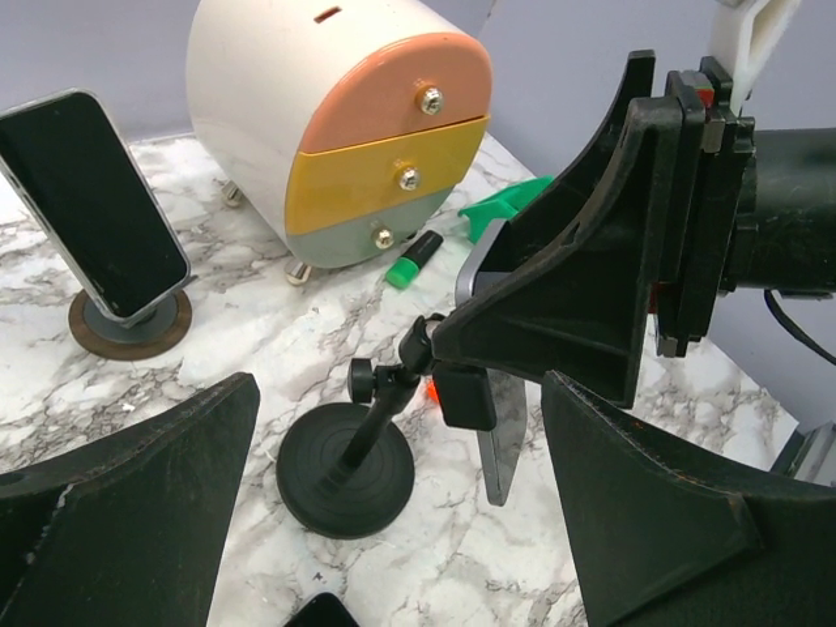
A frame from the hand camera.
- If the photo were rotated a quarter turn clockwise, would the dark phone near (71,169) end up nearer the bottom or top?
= top
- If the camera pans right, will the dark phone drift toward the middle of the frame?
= no
